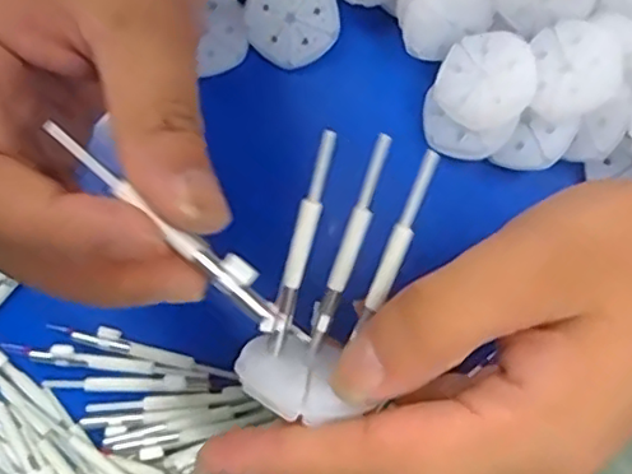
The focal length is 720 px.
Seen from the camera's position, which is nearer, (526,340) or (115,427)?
(526,340)

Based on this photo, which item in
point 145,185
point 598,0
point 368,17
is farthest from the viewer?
point 368,17

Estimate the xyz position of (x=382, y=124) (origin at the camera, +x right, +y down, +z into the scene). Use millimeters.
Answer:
(28, -47, 295)

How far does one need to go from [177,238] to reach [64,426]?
5.34 inches

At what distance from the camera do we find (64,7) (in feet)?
0.60

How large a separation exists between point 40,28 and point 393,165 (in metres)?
0.15

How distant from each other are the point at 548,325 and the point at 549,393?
0.055ft

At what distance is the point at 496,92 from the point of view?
0.871 ft

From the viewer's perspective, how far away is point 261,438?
0.619 ft

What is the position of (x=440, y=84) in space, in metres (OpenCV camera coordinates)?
(0.048, -0.060, 0.278)

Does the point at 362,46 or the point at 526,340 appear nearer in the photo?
the point at 526,340

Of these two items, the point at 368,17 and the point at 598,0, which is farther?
the point at 368,17

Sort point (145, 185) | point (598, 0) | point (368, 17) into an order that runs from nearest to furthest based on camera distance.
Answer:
point (145, 185) → point (598, 0) → point (368, 17)

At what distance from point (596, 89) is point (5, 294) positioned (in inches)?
9.40

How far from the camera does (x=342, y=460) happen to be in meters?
0.18

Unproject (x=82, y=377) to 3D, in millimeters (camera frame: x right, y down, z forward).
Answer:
(-89, 53, 280)

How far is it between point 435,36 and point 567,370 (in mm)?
155

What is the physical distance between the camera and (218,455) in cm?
19.3

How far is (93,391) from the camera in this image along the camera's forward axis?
279 mm

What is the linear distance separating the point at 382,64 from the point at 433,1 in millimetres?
34

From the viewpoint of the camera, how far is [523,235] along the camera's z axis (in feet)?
0.60

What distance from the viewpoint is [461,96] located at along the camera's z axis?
27.0 cm

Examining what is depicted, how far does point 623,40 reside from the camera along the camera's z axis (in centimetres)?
25.7
